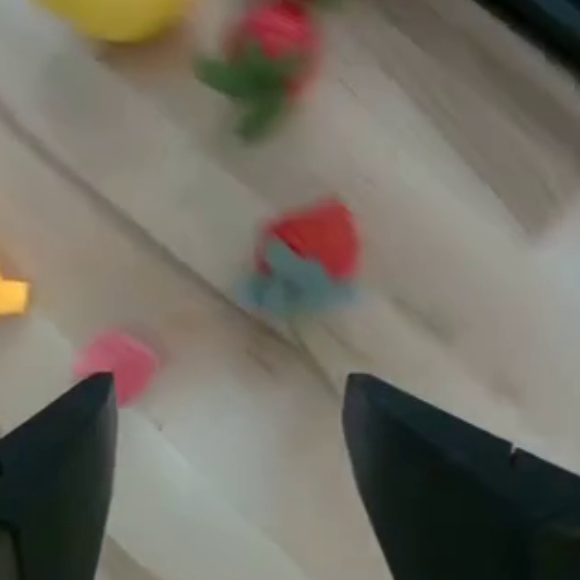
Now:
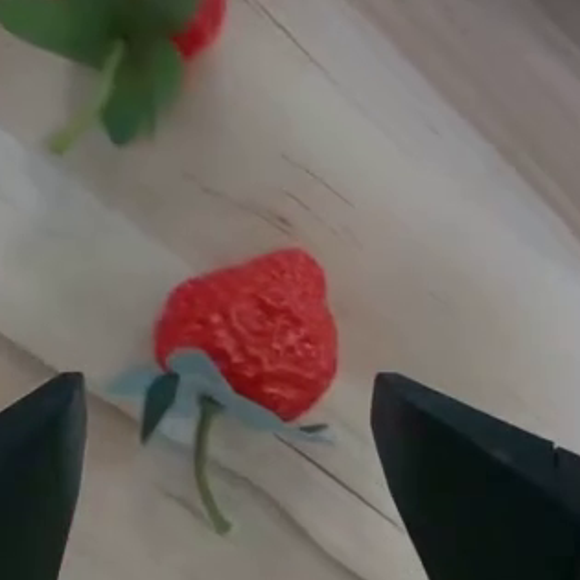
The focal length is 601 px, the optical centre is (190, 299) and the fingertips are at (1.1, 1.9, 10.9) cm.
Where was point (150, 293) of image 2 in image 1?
[253, 226]
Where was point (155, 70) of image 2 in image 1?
[272, 105]
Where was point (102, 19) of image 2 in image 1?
[251, 73]
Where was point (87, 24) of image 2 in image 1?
[242, 76]
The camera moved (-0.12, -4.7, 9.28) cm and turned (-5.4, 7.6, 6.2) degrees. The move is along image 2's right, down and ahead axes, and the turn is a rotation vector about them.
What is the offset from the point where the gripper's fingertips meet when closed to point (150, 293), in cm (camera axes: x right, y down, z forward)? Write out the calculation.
Match in image 1: (253, 226)
Lens distortion: small
With the camera's turn undone = (253, 226) rotated by (5.4, -7.6, -6.2) degrees = (162, 166)
Disparity in y = 166 - 293 = -127 px
Pixels from centre = 166 - 299 = -133 px
Depth = (focal length × move down - pixels from centre × move ahead) / disparity = (601 × (-4.7) - (-133) × 9.28) / (-127) = (-2824.7 - (-1234.24)) / (-127) = -1590.46 / (-127) = 12.5 cm
Right of the camera = (x - centre x) × depth / focal length = (150 - 190) × 12.5 / 601 = -0.8 cm
Down from the camera = (y - centre y) × depth / focal length = (293 - 299) × 12.5 / 601 = -0.1 cm
Offset = (right, down, depth) - fingertips = (-0.8, -0.1, 12.5) - (1.1, 1.9, 10.9) = (-1.9, -2.0, 1.6) cm
Would closing now pinch that exact spot? no
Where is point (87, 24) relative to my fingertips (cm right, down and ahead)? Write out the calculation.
Match in image 1: (242, 76)
Lens distortion: small
With the camera's turn undone = (242, 76) rotated by (5.4, -7.6, -6.2) degrees = (134, 9)
Disparity in x = 134 - 87 = 47 px
Pixels from centre = 134 - 190 = -56 px
Depth = (focal length × move right - pixels from centre × move ahead) / disparity = (601 × (-0.12) - (-56) × 9.28) / 47 = (-72.12 - (-519.68)) / 47 = 447.56 / 47 = 9.5 cm
Right of the camera = (x - centre x) × depth / focal length = (87 - 190) × 9.5 / 601 = -1.6 cm
Down from the camera = (y - centre y) × depth / focal length = (24 - 299) × 9.5 / 601 = -4.3 cm
Offset = (right, down, depth) - fingertips = (-1.6, -4.3, 9.5) - (1.1, 1.9, 10.9) = (-2.7, -6.2, -1.4) cm
Would closing now pinch that exact spot? no
